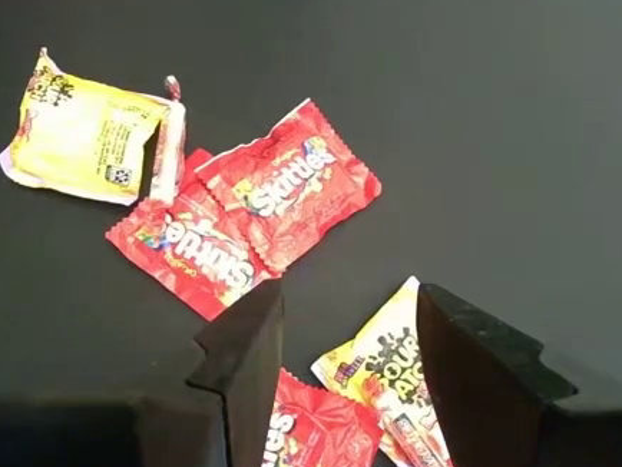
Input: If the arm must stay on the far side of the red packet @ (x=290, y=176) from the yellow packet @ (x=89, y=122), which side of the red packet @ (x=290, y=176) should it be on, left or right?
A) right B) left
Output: A)
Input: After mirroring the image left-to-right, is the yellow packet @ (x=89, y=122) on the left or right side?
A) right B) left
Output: A)
